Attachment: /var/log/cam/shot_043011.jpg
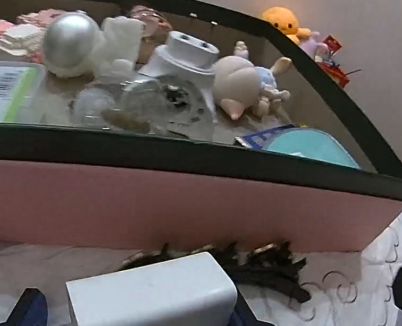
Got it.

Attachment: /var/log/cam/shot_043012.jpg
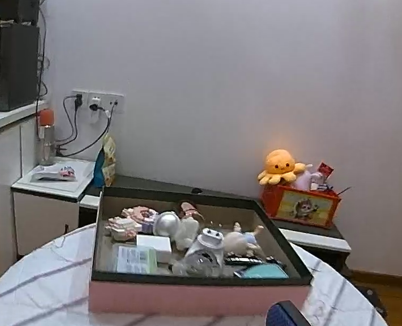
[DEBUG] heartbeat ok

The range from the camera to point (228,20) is 54.9 inches.
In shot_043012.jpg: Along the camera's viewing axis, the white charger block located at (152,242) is 17.8 inches out.
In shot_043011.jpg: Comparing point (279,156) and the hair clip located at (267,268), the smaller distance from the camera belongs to point (279,156).
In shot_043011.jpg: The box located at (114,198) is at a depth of 4.4 inches.
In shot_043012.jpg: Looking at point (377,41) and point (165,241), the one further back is point (377,41).
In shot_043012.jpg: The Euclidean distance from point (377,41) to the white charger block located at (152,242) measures 62.1 inches.
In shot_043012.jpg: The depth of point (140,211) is 20.8 inches.
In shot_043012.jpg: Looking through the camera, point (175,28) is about 54.9 inches away.
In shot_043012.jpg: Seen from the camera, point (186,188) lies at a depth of 61.0 inches.
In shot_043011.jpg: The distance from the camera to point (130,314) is 3.2 inches.
